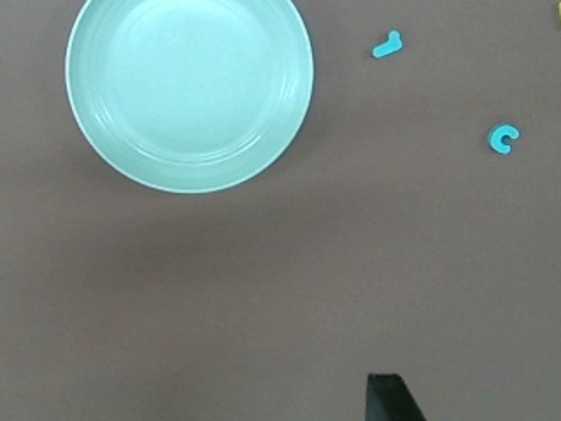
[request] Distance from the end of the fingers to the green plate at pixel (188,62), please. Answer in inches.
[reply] The fingertips are 16.3 inches from the green plate at pixel (188,62).
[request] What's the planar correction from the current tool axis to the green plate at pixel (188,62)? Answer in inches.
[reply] To line the gripper up with the green plate at pixel (188,62) in its own frame, it should move 0.3 inches to the left and 3.3 inches up.
